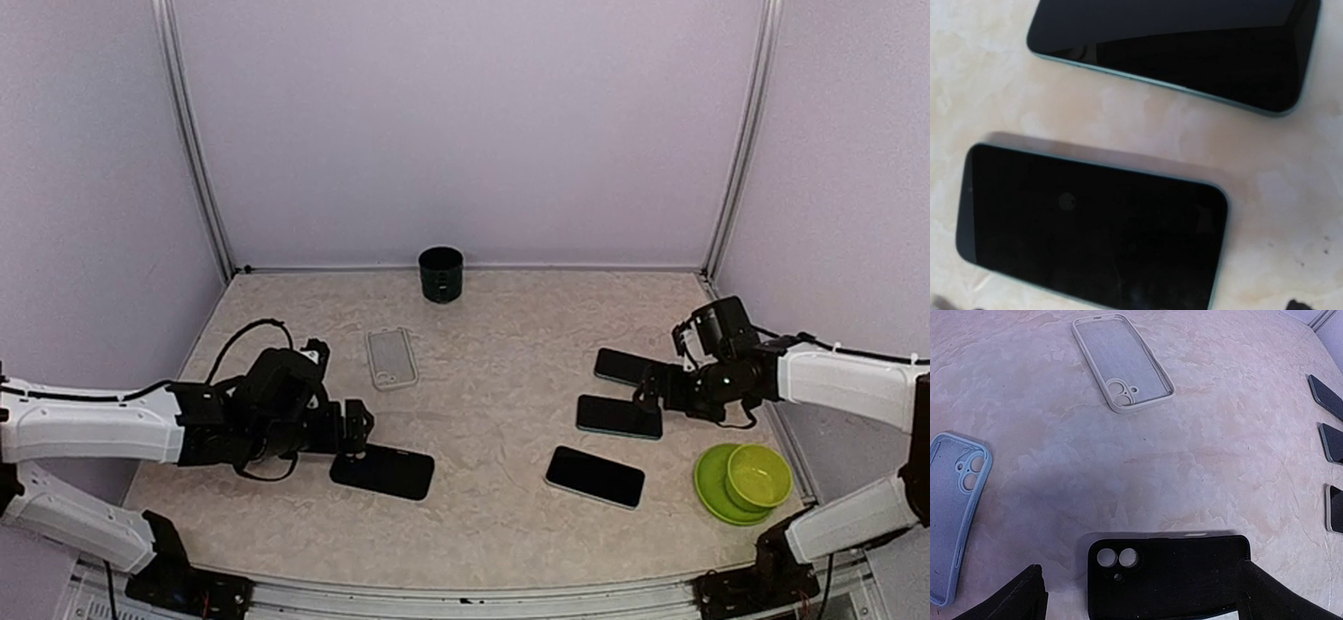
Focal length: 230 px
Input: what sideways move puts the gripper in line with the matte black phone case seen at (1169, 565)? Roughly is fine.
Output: 26 mm right
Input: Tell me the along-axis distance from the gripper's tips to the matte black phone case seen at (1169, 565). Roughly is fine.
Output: 63 mm
